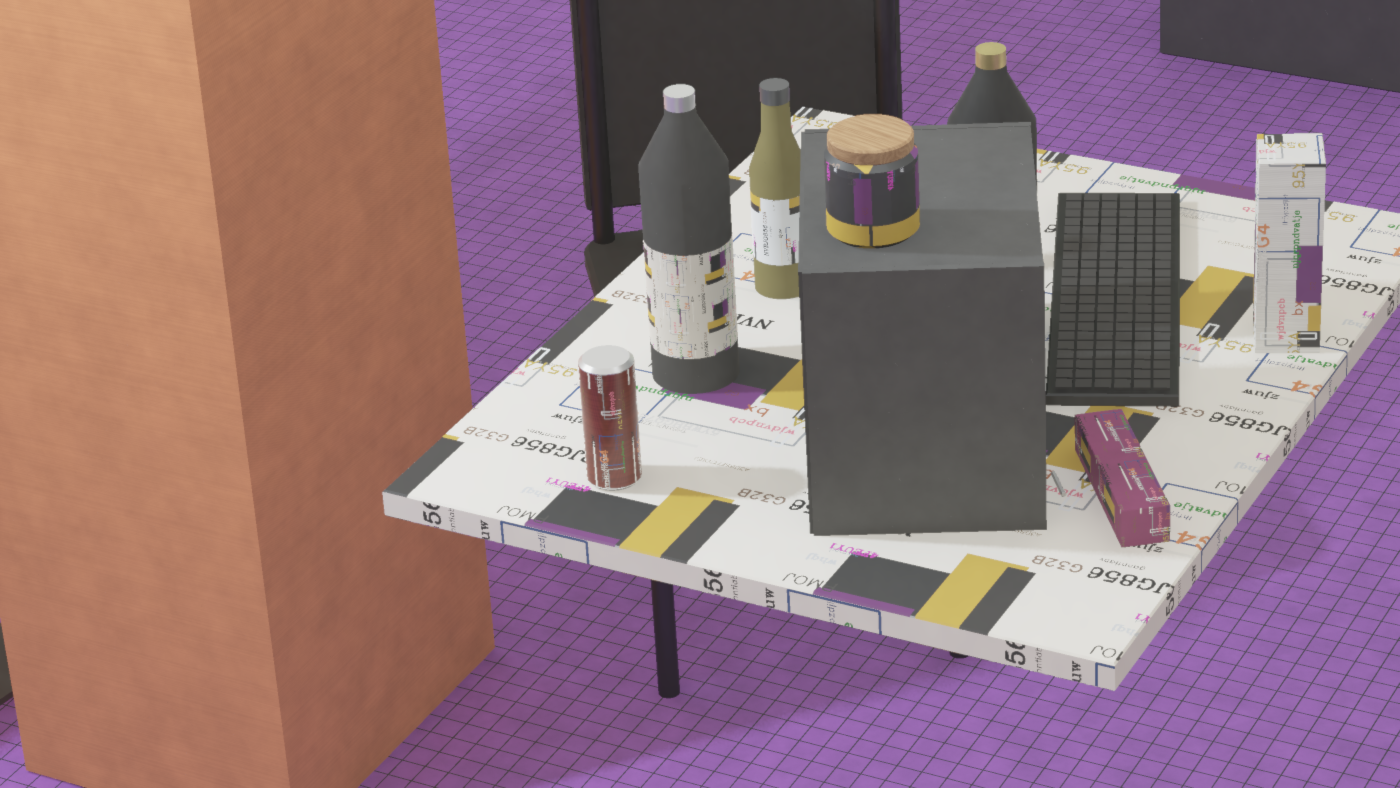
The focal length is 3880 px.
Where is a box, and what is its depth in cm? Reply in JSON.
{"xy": [1122, 478], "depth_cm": 358.8}
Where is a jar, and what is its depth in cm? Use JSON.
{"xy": [871, 181], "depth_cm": 346.1}
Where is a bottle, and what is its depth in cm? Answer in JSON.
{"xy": [775, 196], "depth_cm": 394.8}
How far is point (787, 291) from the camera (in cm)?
400.2
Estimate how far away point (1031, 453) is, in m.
3.55
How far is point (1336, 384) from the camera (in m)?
3.84
